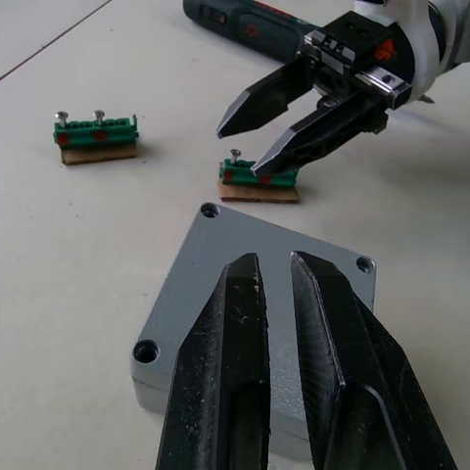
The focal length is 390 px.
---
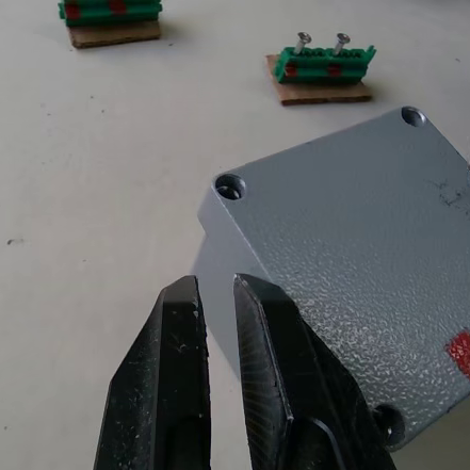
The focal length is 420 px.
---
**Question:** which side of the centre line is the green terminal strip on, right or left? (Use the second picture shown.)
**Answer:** right

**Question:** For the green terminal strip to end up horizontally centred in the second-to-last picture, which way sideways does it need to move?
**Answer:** right

